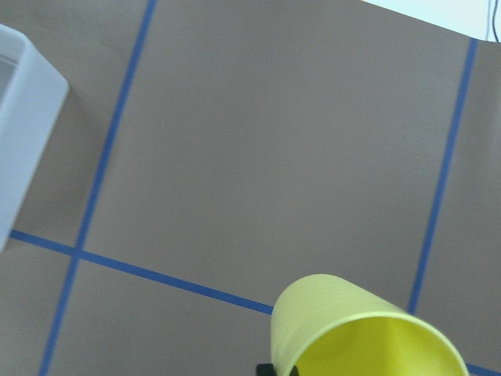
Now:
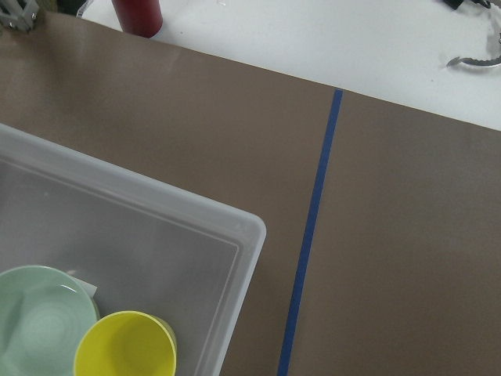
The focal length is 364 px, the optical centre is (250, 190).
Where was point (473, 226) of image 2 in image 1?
[286, 80]
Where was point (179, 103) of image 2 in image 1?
out of view
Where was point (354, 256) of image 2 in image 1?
[168, 100]
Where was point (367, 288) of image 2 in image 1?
[177, 128]
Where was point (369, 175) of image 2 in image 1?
[194, 27]
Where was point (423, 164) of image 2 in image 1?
[248, 20]
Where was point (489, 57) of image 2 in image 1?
out of view
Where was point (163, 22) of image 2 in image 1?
out of view
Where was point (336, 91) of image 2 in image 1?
out of view
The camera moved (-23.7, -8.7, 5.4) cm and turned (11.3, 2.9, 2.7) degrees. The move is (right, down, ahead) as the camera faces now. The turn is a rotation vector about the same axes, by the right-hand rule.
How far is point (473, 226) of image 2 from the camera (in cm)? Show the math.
In image 1: (286, 80)
Lens distortion: small
Corrected for the turn = (286, 80) rotated by (-11.3, -2.9, -2.7) degrees = (263, 154)
Disparity in x = 263 − 473 = -210 px
Pixels from centre = 263 − 250 = 13 px
Depth = (focal length × move right − pixels from centre × move ahead) ÷ disparity = (364 × (-23.7) − 13 × 5.4) ÷ (-210) = (-8626.8 − 70.2) ÷ (-210) = -8697 ÷ (-210) = 41.4 cm
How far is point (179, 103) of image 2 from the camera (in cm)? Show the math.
In image 1: out of view, so can't triangulate
Depth ≈ 42.2 cm
